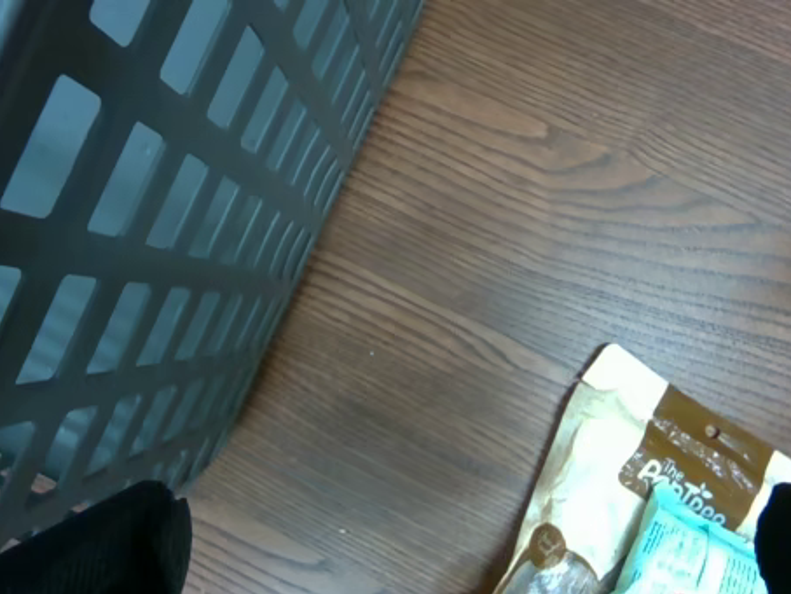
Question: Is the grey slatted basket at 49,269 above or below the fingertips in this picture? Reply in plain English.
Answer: In the picture, the grey slatted basket at 49,269 is above the fingertips.

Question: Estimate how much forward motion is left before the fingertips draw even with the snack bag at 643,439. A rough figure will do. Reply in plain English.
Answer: Looking down the gripper's axis, the fingertips are behind the snack bag at 643,439 by 0.18 m.

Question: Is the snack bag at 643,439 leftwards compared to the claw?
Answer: No.

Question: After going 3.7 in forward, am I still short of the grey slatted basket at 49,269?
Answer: No.

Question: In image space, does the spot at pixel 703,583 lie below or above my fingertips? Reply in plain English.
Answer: In the image, the spot at pixel 703,583 is below the fingertips.

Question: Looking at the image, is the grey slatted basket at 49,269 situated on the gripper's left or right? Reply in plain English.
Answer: The lateral correction needed for the grey slatted basket at 49,269 is to the left.

